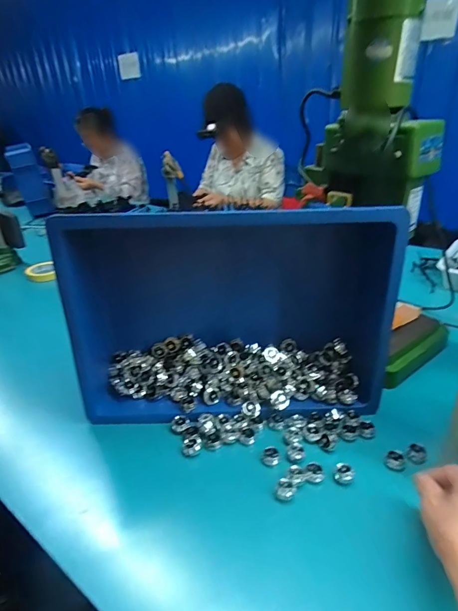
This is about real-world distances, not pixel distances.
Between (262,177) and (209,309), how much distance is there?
4.093ft

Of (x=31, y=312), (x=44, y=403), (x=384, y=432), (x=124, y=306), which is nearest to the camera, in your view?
(x=384, y=432)

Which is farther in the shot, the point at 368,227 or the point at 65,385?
the point at 65,385

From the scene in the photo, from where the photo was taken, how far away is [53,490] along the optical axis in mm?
1419

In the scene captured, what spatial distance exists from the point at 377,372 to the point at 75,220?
0.48 m

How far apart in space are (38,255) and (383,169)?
155.9 centimetres

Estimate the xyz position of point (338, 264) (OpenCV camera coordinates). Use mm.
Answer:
(188, -70, 629)

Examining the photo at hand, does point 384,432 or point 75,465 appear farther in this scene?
point 75,465

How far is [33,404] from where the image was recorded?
146.2cm

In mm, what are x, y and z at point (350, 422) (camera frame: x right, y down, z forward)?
(179, 172, 539)

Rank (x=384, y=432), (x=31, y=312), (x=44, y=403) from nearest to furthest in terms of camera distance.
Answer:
(x=384, y=432) → (x=31, y=312) → (x=44, y=403)

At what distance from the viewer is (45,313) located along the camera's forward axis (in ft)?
4.34

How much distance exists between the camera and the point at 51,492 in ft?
4.66

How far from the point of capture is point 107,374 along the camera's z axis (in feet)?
2.02

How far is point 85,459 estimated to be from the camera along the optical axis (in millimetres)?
1410

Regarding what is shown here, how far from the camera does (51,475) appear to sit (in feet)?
4.78

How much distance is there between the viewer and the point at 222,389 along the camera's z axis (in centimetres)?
57.8

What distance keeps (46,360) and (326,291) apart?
1191 millimetres

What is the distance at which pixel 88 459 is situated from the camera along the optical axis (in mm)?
1410

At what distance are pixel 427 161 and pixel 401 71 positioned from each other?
145 mm

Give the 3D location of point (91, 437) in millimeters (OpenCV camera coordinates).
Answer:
(-541, 515, 1430)

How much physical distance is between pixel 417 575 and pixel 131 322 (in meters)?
0.54
